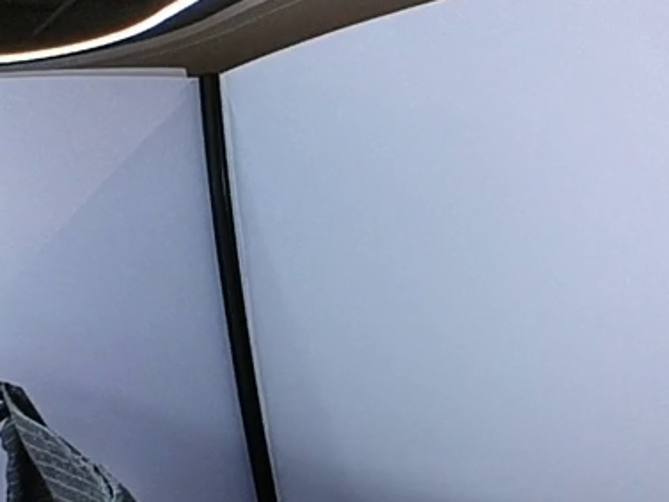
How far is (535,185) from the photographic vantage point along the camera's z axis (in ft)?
2.431

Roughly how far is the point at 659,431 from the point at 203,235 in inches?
33.69

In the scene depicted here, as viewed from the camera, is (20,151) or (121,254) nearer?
(20,151)

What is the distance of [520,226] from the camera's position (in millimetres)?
763

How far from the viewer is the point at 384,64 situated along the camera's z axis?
88.2 centimetres

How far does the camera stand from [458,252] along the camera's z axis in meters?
0.834

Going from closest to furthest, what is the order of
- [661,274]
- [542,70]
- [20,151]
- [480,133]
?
[661,274], [542,70], [480,133], [20,151]

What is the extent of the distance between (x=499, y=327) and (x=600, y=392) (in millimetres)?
166

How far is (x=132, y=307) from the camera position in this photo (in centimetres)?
103.0

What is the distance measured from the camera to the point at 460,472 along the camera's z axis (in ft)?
2.855

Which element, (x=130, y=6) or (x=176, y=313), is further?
(x=130, y=6)

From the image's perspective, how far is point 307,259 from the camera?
1.040 m

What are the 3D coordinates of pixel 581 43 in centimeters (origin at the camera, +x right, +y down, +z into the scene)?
(29.5, -26.0, 67.4)

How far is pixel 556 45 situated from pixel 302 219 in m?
0.517

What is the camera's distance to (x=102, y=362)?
98.2 centimetres

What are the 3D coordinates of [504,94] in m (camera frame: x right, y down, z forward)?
(0.218, -0.206, 0.754)

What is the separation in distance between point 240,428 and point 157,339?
269 mm

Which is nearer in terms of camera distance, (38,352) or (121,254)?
(38,352)

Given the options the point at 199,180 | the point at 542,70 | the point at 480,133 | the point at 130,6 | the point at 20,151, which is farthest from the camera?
the point at 130,6

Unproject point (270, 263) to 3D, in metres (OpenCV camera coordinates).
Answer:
(-0.117, 0.022, 1.109)

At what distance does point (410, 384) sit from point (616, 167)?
17.87 inches

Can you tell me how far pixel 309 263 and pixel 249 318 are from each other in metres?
0.214

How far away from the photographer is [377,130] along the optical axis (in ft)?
2.967
